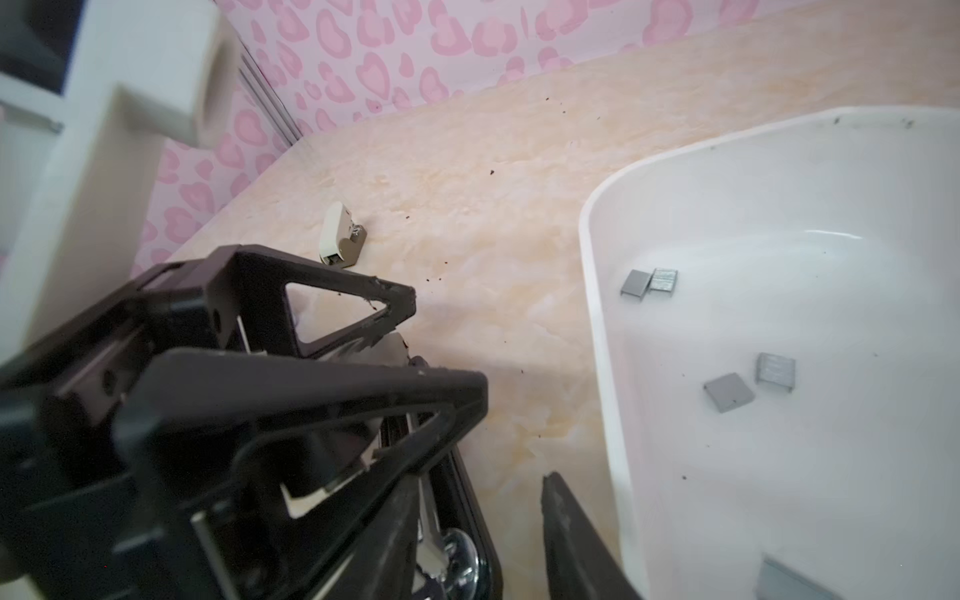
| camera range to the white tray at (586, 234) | 0.17 metres. |
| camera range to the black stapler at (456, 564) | 0.14 metres. |
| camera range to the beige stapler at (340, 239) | 0.34 metres. |
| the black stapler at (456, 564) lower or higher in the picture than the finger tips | Lower. |
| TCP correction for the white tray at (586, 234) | Right: 0.06 metres, then up: 0.04 metres. |
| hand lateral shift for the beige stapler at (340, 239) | Left: 0.13 metres. |
